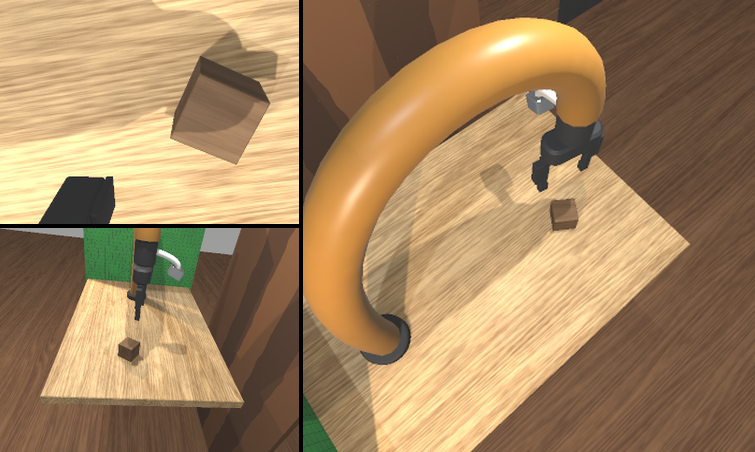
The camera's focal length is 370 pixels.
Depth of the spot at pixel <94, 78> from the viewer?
Roughly 11.3 inches.
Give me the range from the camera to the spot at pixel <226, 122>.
Roughly 9.2 inches.
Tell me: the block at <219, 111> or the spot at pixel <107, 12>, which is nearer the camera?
The block at <219, 111>.
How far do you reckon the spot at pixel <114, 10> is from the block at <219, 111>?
Roughly 4.1 inches.
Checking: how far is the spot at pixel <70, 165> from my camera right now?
Roughly 12.5 inches.
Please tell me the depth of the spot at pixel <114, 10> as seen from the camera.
Roughly 10.5 inches.
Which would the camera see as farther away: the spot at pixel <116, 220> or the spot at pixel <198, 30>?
The spot at pixel <116, 220>.
